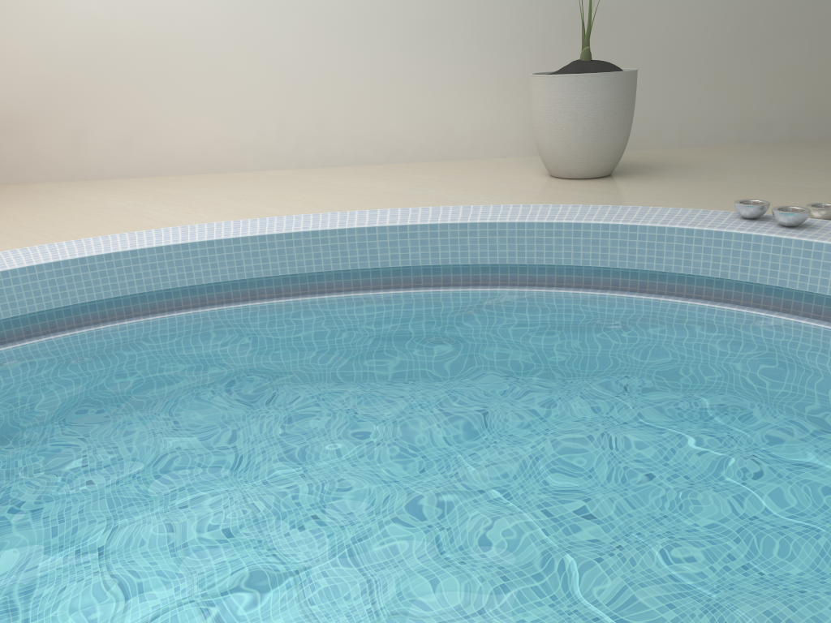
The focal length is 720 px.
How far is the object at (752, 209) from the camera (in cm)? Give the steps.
Edges: (734, 205), (769, 205)
Physical span ≈ 14.9 cm
Apparent span = 769 − 734 = 35 px
Depth = focal length × physical span ÷ apparent span = 720 × 14.9 ÷ 35 = 306.5 cm
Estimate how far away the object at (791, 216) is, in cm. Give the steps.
Edges: (772, 215), (809, 215)
Physical span ≈ 14.8 cm
Apparent span = 809 − 772 = 37 px
Depth = focal length × physical span ÷ apparent span = 720 × 14.8 ÷ 37 = 288.0 cm
